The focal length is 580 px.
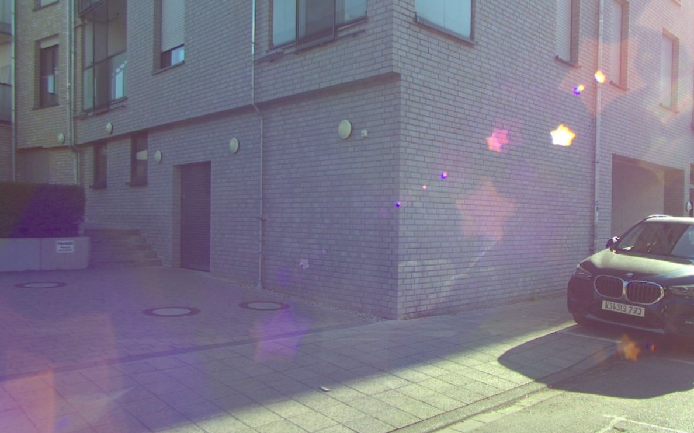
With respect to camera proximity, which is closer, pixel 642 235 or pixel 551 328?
pixel 551 328

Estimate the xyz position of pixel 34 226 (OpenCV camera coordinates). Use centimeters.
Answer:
(-619, 20, 1143)

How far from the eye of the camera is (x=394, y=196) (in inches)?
317

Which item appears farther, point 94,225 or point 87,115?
point 87,115

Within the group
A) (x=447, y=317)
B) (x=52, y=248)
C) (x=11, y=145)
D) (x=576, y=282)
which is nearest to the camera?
(x=576, y=282)

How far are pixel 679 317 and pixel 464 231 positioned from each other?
323 cm

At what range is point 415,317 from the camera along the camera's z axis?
8.14 metres

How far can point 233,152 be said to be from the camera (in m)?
10.9

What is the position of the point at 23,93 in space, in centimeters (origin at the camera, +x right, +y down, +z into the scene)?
(-996, -364, 1785)

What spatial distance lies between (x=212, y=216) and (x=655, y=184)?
44.3 ft

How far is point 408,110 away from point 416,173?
2.80 feet

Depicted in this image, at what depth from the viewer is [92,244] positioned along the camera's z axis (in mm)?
12537

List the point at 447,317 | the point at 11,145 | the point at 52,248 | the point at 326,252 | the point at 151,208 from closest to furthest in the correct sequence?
the point at 447,317 → the point at 326,252 → the point at 52,248 → the point at 151,208 → the point at 11,145

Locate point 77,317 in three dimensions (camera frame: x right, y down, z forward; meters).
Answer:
(-3.25, 1.18, 6.95)

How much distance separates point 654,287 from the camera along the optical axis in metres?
6.99

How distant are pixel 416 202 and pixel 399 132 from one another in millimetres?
982

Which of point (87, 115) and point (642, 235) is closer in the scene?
point (642, 235)

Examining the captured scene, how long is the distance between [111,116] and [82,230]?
3.14 m

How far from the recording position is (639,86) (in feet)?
47.0

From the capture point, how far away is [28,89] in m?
17.7

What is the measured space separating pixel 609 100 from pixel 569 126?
1883 millimetres

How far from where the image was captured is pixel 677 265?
7.21 metres

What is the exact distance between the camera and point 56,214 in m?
11.7
